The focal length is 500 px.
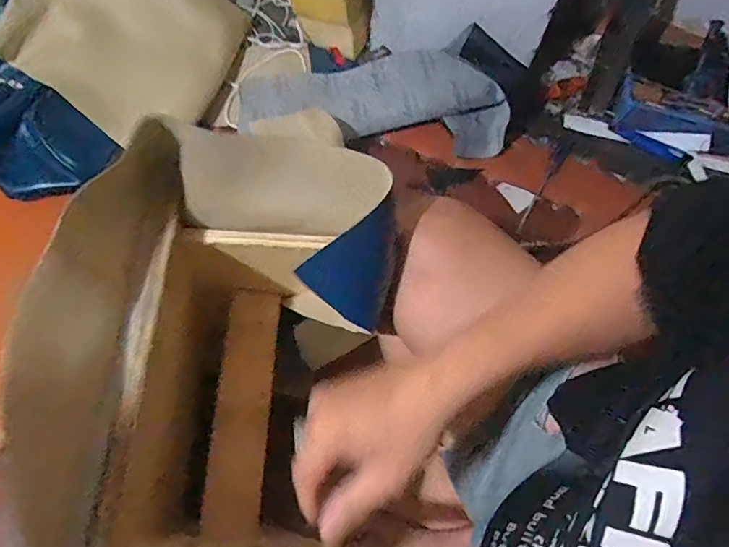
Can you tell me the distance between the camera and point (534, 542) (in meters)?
0.356

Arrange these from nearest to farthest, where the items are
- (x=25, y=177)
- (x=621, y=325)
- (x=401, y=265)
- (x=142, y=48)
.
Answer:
1. (x=621, y=325)
2. (x=401, y=265)
3. (x=25, y=177)
4. (x=142, y=48)

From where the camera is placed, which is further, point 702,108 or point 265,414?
point 702,108

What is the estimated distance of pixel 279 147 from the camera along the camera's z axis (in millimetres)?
441

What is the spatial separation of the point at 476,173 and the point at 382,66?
272 mm

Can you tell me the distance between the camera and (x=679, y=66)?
94.4 centimetres

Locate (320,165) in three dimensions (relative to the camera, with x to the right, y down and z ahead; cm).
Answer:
(-4.0, -9.7, 44.9)

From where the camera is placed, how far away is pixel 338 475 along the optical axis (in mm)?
346

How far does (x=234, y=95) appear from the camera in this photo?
3.180ft

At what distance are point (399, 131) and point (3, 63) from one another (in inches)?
29.03

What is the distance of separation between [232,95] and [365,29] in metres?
0.285

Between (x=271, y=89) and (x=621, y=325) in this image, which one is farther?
(x=271, y=89)

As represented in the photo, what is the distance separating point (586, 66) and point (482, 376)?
86.1 centimetres

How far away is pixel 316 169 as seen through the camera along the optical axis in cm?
45.2

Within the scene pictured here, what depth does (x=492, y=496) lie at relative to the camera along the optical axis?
46.8 centimetres

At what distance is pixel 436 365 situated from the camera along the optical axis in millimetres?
350

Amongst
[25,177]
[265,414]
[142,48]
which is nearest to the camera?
[265,414]

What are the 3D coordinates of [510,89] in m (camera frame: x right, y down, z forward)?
(0.266, -0.336, 0.925)

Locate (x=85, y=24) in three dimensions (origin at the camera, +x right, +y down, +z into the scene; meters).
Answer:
(-0.517, -0.461, 0.915)

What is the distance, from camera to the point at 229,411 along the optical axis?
549mm

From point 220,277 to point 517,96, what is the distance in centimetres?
64.4

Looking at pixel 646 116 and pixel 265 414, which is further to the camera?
pixel 646 116

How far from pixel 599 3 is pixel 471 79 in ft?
0.955
